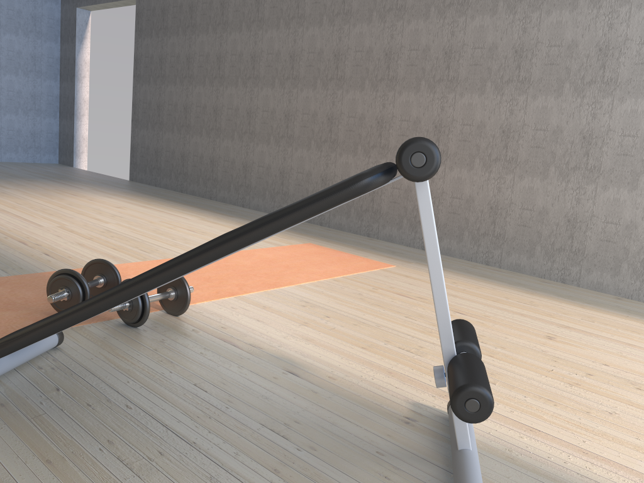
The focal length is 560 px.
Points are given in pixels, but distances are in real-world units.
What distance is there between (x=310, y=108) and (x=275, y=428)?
3.65 meters

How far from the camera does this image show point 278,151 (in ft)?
16.3

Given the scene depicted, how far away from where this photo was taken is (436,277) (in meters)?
1.23

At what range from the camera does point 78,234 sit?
3.41 meters

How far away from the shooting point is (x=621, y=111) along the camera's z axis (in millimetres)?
3161

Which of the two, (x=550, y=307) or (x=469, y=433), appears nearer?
(x=469, y=433)

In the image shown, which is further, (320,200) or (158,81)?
(158,81)

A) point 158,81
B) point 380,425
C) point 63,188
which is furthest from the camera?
point 158,81

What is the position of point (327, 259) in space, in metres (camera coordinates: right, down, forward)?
(0.04, 0.11, 3.43)

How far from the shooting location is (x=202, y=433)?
4.43ft

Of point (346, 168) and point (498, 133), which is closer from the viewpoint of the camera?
point (498, 133)

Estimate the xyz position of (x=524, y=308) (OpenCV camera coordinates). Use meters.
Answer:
(1.01, 0.33, 2.78)

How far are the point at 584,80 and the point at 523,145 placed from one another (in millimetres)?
501

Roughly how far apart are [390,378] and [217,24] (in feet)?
15.0

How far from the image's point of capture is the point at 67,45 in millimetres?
7427

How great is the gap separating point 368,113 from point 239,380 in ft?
10.0

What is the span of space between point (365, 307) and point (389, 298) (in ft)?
0.75

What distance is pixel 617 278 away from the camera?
3.23 metres

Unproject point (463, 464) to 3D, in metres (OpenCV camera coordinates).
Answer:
(0.31, 0.49, 1.22)

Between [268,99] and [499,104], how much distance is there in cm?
217

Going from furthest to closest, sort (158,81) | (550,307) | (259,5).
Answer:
(158,81)
(259,5)
(550,307)

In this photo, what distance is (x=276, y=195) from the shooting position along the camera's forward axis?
198 inches

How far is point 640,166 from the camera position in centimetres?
312
